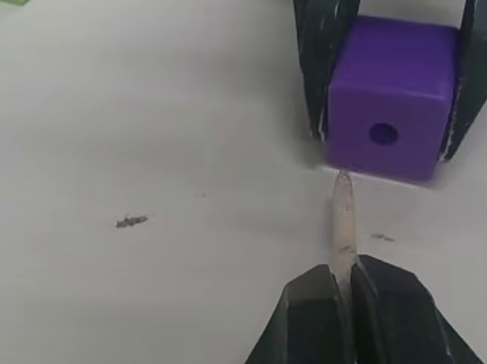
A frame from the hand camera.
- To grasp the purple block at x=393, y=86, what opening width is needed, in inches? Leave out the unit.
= 1.1
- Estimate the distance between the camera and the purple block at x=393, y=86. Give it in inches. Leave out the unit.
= 5.0
